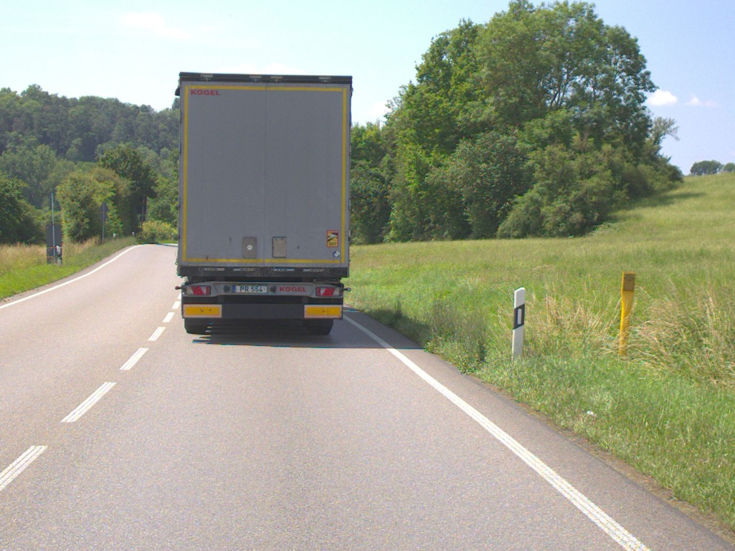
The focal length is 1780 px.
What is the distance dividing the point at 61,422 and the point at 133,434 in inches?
38.5

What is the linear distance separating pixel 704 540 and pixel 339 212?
54.7ft

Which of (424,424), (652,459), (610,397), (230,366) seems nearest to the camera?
(652,459)

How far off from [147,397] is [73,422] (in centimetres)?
252

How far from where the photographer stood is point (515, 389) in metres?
18.7

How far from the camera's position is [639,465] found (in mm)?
12601

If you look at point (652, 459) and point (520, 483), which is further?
point (652, 459)

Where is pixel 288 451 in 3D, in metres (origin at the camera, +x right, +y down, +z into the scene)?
(-0.58, 1.28, 12.99)

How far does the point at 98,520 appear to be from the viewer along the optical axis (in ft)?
32.2

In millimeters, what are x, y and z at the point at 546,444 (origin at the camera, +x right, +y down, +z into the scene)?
(1359, 1278, 13575)

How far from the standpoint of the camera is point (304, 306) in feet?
87.2

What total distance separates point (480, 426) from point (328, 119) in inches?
447

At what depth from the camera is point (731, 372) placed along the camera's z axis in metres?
17.2

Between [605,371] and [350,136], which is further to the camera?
[350,136]

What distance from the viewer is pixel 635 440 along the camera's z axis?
535 inches

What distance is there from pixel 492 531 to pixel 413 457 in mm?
3267

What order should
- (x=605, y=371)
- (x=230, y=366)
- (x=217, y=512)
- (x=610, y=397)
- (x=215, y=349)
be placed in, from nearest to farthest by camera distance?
1. (x=217, y=512)
2. (x=610, y=397)
3. (x=605, y=371)
4. (x=230, y=366)
5. (x=215, y=349)

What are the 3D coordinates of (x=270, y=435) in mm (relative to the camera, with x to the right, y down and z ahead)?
(-772, 1266, 14166)

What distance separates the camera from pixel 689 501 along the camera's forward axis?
10696mm

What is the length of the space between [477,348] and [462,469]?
9617 millimetres

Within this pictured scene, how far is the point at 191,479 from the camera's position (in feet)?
37.7

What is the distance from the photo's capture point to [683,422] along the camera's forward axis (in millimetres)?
14507

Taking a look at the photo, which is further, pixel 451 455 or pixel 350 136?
pixel 350 136
